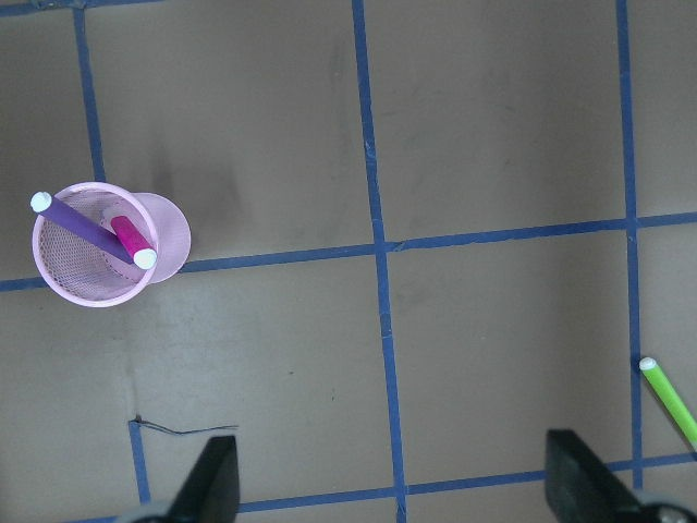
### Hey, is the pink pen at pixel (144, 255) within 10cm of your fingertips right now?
no

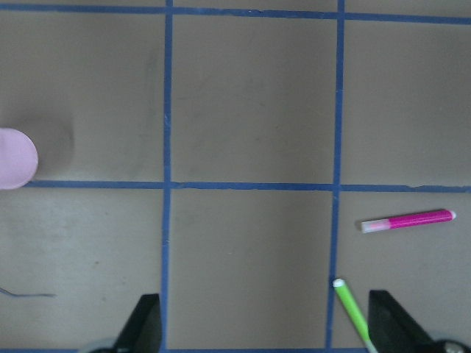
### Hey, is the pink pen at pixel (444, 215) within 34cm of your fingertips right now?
no

